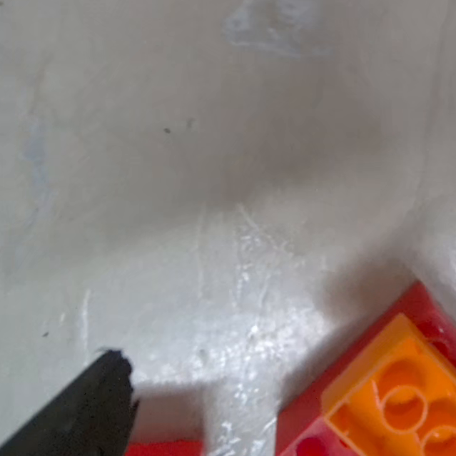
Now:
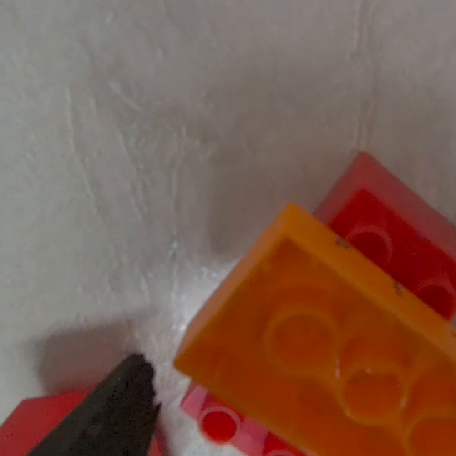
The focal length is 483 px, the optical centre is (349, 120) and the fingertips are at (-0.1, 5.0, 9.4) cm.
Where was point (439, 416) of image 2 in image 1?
out of view
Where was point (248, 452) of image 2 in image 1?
out of view
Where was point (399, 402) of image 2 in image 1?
out of view
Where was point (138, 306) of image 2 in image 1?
[213, 375]
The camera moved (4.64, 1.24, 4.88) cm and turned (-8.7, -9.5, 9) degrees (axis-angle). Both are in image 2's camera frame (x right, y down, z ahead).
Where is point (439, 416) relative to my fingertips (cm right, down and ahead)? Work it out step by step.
Same point in image 1: out of view, so can't triangulate
Depth: about 8.2 cm
Right of the camera: about 1.5 cm
Down from the camera: about 4.7 cm
Offset = (right, down, depth) - fingertips = (1.5, 4.7, 8.2) - (-0.1, 5.0, 9.4) = (1.6, -0.3, -1.2) cm
Between the fingers? yes
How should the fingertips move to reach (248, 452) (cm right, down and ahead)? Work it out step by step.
Same point in image 1: out of view, so can't triangulate
Depth: about 10.4 cm
Right of the camera: about -2.2 cm
Down from the camera: about 6.7 cm
Offset = (right, down, depth) - fingertips = (-2.2, 6.7, 10.4) - (-0.1, 5.0, 9.4) = (-2.1, 1.7, 1.0) cm
Between the fingers? no
